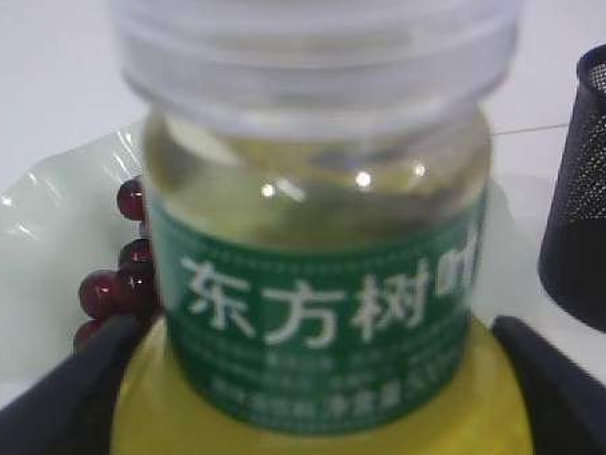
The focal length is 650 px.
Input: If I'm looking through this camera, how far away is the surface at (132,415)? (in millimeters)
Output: 96 mm
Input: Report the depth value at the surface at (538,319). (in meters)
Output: 0.291 m
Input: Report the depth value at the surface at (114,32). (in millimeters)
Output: 585 mm
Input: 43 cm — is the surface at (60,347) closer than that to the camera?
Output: yes
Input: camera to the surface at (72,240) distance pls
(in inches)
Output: 11.2 in
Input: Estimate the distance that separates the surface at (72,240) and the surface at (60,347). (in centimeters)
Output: 5.5 cm
